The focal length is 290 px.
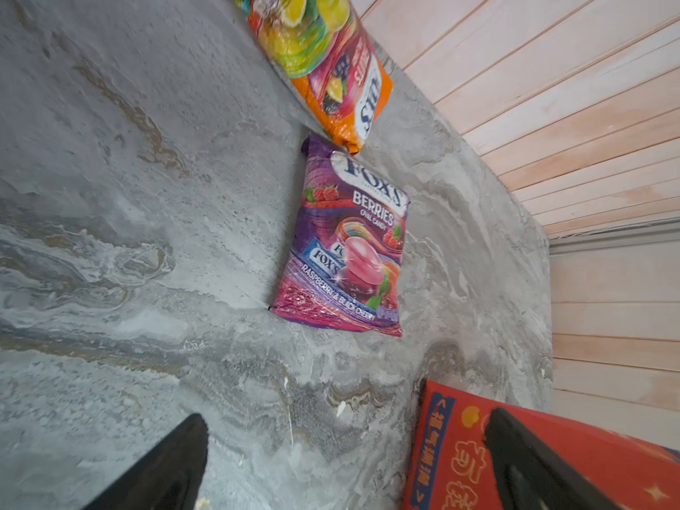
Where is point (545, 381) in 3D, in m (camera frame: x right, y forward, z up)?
(0.439, 0.590, -0.251)

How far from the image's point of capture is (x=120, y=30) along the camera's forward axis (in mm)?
178

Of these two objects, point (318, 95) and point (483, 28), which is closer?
point (318, 95)

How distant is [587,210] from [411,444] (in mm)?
607

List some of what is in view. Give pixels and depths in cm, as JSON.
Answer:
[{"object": "orange packet", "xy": [328, 66], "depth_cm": 22.2}]

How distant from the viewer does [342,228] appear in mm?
230

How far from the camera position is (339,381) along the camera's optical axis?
25.0cm

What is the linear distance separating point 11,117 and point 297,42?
0.535 feet

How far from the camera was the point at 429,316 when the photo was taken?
34.4cm

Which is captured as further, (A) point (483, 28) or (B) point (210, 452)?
(A) point (483, 28)

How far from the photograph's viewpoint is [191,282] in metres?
0.185

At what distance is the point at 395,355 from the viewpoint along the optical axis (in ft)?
0.982

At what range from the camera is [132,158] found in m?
0.174

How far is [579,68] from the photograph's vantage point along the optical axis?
1.105 feet

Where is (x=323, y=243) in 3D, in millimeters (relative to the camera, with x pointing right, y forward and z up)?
(-13, 220, 8)

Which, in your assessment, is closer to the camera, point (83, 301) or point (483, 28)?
point (83, 301)

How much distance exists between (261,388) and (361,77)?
250mm

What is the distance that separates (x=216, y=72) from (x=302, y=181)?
93 mm
